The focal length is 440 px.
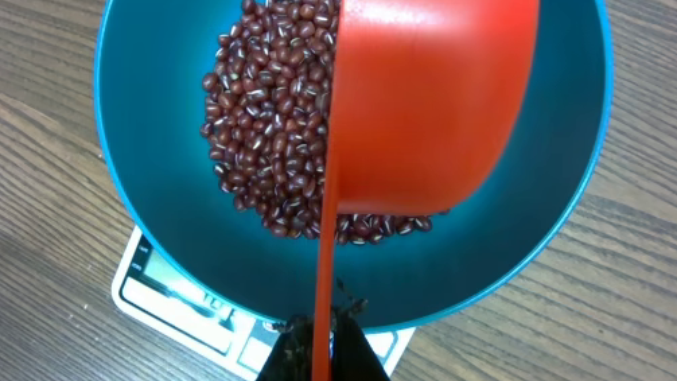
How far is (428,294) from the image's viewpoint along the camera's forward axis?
0.483ft

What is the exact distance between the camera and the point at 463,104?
93 mm

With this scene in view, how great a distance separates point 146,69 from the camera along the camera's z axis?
16.2 cm

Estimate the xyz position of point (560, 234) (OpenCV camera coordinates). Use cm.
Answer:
(11.7, 2.3, 23.2)

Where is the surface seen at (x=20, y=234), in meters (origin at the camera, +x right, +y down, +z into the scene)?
(-0.187, 0.026, 0.253)

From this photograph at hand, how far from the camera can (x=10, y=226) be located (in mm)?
253

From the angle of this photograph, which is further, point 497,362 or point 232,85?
point 497,362

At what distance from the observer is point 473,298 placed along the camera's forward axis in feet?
0.437

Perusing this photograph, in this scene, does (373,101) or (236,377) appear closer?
(373,101)

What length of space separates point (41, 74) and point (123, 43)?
0.470ft

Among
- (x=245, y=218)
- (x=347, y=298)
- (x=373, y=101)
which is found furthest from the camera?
(x=245, y=218)

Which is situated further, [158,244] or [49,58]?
[49,58]

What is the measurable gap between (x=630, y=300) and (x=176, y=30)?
25.6 centimetres

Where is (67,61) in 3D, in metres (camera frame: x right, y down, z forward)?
(-0.159, -0.076, 0.251)

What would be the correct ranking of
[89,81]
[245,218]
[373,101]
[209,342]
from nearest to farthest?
[373,101], [245,218], [209,342], [89,81]

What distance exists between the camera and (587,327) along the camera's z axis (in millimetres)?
231

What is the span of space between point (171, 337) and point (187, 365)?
25 millimetres

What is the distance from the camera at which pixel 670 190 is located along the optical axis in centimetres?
22.9

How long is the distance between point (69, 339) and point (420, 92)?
10.15 inches

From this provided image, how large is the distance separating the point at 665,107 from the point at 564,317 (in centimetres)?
12.3

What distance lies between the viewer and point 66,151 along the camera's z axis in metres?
0.251

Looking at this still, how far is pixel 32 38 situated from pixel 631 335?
374 millimetres

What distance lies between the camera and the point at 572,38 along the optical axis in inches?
5.57
